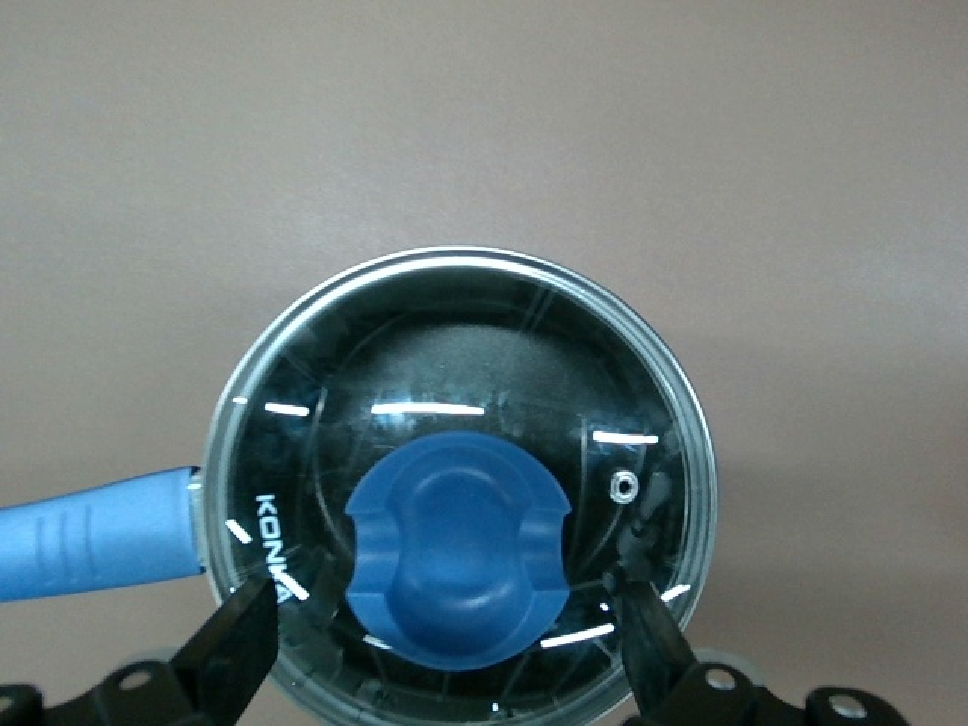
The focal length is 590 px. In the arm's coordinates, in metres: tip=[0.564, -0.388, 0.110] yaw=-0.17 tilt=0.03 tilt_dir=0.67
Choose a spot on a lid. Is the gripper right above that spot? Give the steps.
Lid: pixel (472, 344)
Spot straight below the gripper: (451, 591)
Error right in the image ≈ 0.007 m
Error up in the image ≈ 0.068 m
Image right, in the arm's axes = (cos(yaw), sin(yaw)) = (cos(-0.17), sin(-0.17)) = (0.986, -0.169)
Image up, in the arm's axes = (-sin(yaw), cos(yaw)) = (0.169, 0.986)
Move = error right * image right + error up * image up = 0.007 * (0.986, -0.169) + 0.068 * (0.169, 0.986) = (0.018, 0.066) m
Goal = tip + move = (0.564, -0.388) + (0.018, 0.066) = (0.582, -0.322) m
Length of the move = sqrt(0.018^2 + 0.066^2) = 0.068 m
Lined up (within 0.02 m)? 0.068 >= 0.02, so no
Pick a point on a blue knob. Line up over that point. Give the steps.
Blue knob: pixel (459, 586)
Spot straight below the gripper: (451, 591)
Error right in the image ≈ 0.003 m
Error up in the image ≈ 0.007 m
Image right, in the arm's axes = (cos(yaw), sin(yaw)) = (cos(-0.17), sin(-0.17)) = (0.986, -0.169)
Image up, in the arm's axes = (-sin(yaw), cos(yaw)) = (0.169, 0.986)
Move = error right * image right + error up * image up = 0.003 * (0.986, -0.169) + 0.007 * (0.169, 0.986) = (0.004, 0.006) m
Goal = tip + move = (0.564, -0.388) + (0.004, 0.006) = (0.568, -0.382) m
Length of the move = sqrt(0.004^2 + 0.006^2) = 0.007 m
Lined up to begin with (within 0.02 m)? 0.007 < 0.02, so yes
